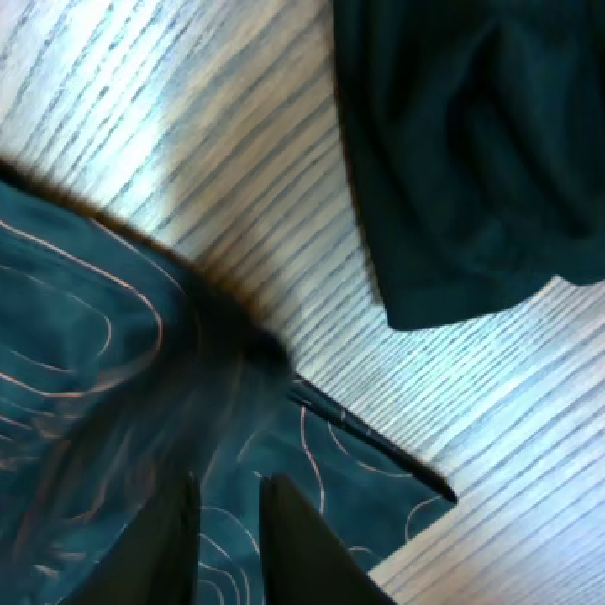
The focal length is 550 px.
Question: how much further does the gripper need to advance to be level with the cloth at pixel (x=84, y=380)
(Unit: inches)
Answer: ~4.0 inches

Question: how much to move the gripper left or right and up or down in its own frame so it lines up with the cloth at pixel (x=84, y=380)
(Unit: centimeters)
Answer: Left 5.4 centimeters / down 4.0 centimeters

